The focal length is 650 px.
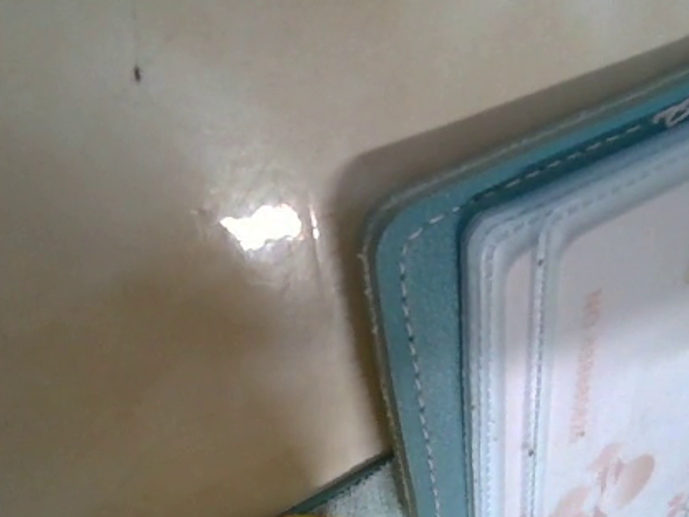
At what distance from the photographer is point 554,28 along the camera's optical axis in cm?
7.3

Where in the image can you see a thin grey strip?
[356, 486]

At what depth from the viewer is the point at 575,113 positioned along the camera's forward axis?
8.0 cm

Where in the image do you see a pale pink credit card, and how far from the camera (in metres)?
[655, 406], 0.108 metres

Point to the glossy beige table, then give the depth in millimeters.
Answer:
(42,274), 57 millimeters

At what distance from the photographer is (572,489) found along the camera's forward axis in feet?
0.351

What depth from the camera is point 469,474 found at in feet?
0.310

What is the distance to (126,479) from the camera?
0.236ft

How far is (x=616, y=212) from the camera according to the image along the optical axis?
0.272 feet

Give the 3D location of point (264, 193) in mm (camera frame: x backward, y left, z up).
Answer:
(-65, 8, 6)

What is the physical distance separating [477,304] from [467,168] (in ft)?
0.053

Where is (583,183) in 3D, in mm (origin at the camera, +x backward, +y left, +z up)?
(-80, -28, 9)

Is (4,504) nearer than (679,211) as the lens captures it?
Yes

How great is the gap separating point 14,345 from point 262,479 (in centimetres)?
3.8

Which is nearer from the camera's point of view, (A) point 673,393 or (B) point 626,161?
(B) point 626,161

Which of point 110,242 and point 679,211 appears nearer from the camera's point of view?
point 110,242

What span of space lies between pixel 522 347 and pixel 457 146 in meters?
0.028

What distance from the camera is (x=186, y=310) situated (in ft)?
0.218

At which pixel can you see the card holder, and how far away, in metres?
(431,357), 0.082 metres

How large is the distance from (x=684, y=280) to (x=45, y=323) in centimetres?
8.6

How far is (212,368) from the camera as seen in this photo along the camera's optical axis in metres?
0.071
